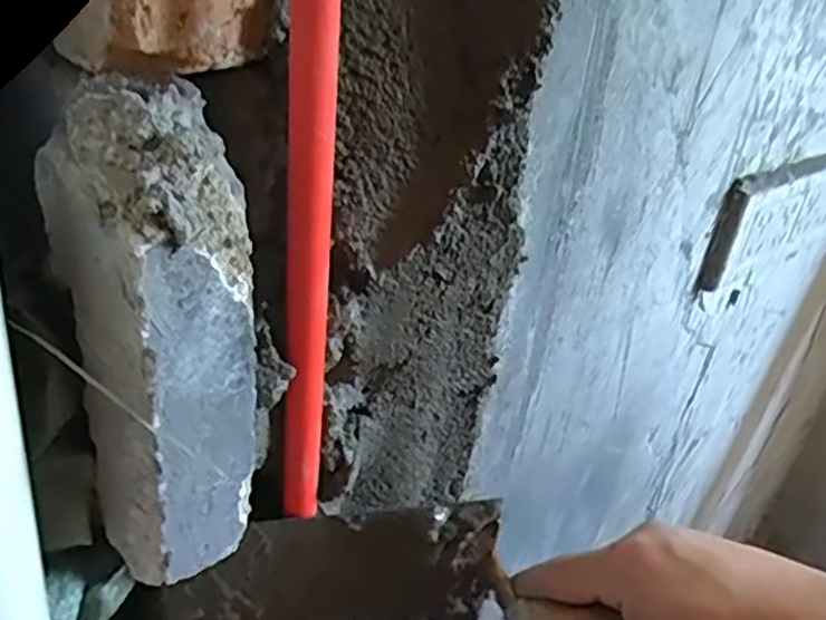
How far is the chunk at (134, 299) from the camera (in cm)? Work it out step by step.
Endpoints: (111, 73), (213, 566)
Actual size: about 18.1 cm
Size in the image = sqrt((213 - 111)^2 + (566 - 73)^2) = 503 px
Focal length: about 770 px
Distance from the camera = focal length * actual size / size in the image = 770 * 18.1 / 503 = 27.7 cm
